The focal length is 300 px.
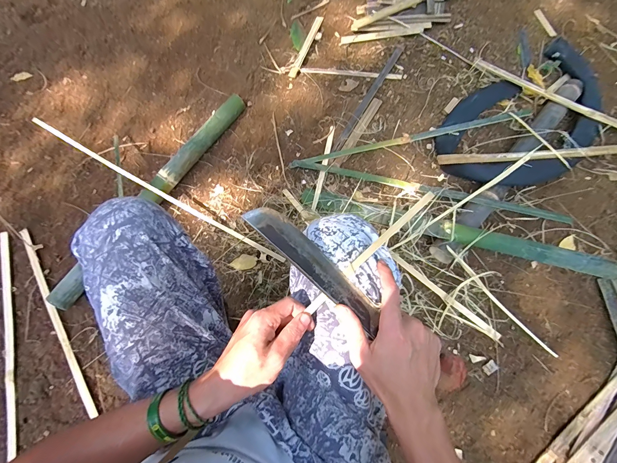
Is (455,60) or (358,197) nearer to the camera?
(358,197)

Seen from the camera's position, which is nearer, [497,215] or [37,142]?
[497,215]

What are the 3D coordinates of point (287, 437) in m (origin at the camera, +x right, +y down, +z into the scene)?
(-0.028, 0.282, 0.405)

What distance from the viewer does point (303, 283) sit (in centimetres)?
38.3

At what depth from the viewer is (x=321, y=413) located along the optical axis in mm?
379

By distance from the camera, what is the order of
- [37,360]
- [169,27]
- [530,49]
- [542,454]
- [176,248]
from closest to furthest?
[176,248], [542,454], [37,360], [530,49], [169,27]

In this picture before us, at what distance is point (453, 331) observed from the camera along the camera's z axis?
74.0 cm

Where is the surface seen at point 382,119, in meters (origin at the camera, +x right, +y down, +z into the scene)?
(0.227, -0.346, 0.910)

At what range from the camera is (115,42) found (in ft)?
3.605

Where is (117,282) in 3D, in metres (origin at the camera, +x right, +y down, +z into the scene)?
(-0.239, 0.064, 0.369)

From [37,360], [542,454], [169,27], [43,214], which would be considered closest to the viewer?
[542,454]

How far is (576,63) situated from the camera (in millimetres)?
944

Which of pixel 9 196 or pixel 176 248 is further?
pixel 9 196

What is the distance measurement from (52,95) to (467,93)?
1392mm

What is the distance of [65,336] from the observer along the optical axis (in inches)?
29.78

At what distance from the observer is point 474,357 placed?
713 millimetres

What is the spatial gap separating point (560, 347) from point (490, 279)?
21.4cm

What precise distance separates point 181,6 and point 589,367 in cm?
173.0

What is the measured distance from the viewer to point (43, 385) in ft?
2.384

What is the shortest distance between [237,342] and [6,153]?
1.175 meters

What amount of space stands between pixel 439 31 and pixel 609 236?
0.791 metres

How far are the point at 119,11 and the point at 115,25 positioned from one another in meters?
0.089

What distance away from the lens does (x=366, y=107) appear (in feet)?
2.991
